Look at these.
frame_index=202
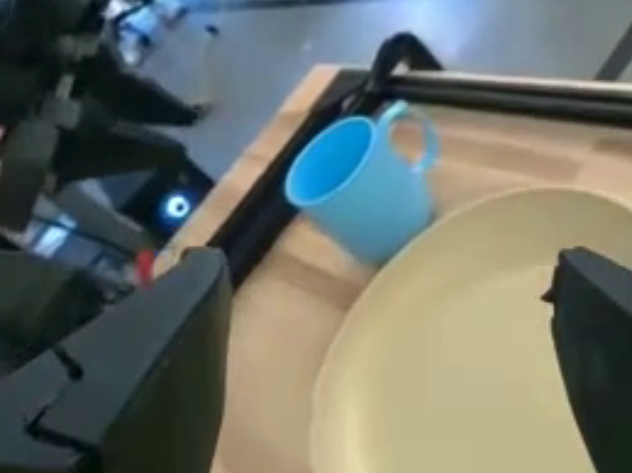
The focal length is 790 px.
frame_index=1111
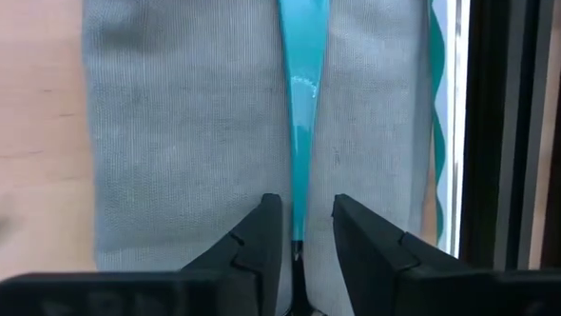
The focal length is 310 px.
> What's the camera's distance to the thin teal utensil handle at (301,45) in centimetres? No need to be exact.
From the lens, the thin teal utensil handle at (301,45) is about 11 centimeters away.
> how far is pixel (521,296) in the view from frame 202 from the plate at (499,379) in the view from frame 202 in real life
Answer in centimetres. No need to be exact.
The plate at (499,379) in the view from frame 202 and pixel (521,296) in the view from frame 202 sit about 6 centimeters from each other.
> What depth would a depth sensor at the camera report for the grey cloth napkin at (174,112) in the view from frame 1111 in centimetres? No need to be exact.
In camera coordinates, the grey cloth napkin at (174,112) in the view from frame 1111 has a depth of 11 centimeters.
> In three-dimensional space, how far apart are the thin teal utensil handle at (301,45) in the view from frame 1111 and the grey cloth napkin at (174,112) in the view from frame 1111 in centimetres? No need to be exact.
Straight-line distance, the thin teal utensil handle at (301,45) in the view from frame 1111 to the grey cloth napkin at (174,112) in the view from frame 1111: 5 centimeters.
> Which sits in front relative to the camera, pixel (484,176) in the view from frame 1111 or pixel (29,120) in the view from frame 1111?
Checking pixel (484,176) in the view from frame 1111 against pixel (29,120) in the view from frame 1111, the one with less depth is pixel (29,120) in the view from frame 1111.
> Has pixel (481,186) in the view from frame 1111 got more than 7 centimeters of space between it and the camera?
yes
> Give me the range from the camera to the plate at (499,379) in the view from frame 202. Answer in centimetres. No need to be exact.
From the look of it, the plate at (499,379) in the view from frame 202 is 51 centimeters from the camera.
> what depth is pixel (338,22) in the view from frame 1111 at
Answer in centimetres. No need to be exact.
In camera coordinates, pixel (338,22) in the view from frame 1111 has a depth of 11 centimeters.
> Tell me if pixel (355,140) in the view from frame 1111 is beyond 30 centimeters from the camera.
no
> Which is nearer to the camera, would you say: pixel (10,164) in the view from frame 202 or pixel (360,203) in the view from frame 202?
Of pixel (10,164) in the view from frame 202 and pixel (360,203) in the view from frame 202, the camera is closer to pixel (10,164) in the view from frame 202.
